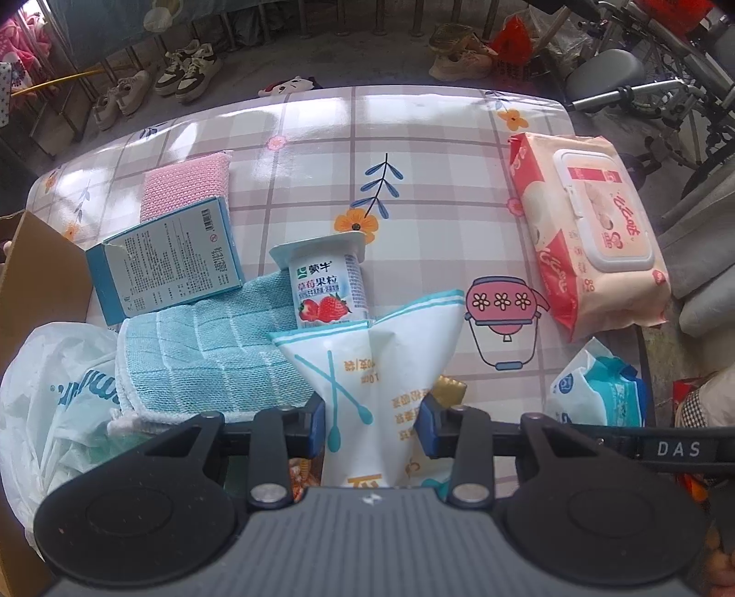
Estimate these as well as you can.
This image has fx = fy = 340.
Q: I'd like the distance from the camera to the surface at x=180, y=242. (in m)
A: It's roughly 0.225 m from the lens.
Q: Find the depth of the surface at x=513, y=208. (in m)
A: That's 0.283 m.
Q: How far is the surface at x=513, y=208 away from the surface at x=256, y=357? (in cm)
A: Around 24.9 cm.
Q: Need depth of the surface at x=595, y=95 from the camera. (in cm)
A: Estimated at 51.1 cm.
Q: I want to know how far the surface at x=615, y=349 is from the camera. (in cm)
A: Its depth is about 24.4 cm.
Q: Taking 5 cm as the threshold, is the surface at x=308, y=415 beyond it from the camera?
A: yes
